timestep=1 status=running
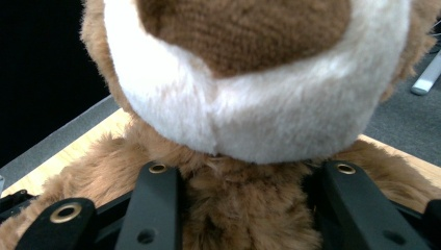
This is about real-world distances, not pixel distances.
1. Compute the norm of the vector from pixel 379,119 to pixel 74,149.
Approx. 1302 mm
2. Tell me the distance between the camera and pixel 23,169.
Approx. 1377 mm
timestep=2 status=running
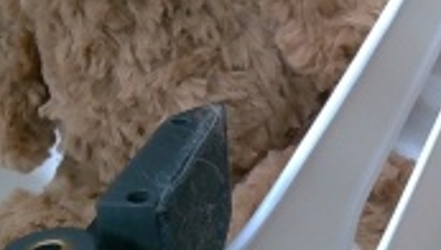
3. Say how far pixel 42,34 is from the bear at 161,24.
Approx. 52 mm
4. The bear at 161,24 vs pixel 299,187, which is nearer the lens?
Pixel 299,187
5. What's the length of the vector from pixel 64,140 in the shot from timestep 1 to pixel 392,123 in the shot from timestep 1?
Approx. 1925 mm
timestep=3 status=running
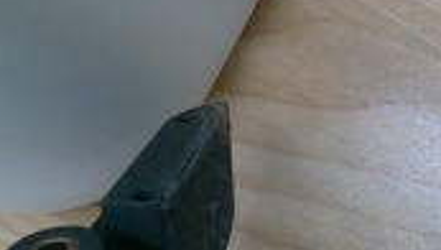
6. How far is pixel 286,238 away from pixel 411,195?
Approx. 27 mm
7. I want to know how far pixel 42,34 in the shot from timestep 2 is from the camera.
Approx. 225 mm
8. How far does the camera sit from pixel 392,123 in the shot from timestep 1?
Approx. 1104 mm
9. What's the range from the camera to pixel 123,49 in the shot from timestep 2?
Approx. 206 mm
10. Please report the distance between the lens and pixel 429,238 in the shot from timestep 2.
Approx. 186 mm
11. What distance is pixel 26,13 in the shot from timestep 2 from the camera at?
Approx. 236 mm
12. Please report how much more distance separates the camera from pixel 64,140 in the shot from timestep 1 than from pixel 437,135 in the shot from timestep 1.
Approx. 466 mm
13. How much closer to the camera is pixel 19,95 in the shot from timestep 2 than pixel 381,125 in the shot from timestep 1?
868 mm
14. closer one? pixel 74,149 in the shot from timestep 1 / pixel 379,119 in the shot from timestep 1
Pixel 74,149 in the shot from timestep 1
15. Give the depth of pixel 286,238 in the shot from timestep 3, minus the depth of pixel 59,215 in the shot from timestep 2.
-108 mm
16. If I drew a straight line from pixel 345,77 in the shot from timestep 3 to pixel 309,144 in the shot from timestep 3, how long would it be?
Approx. 18 mm
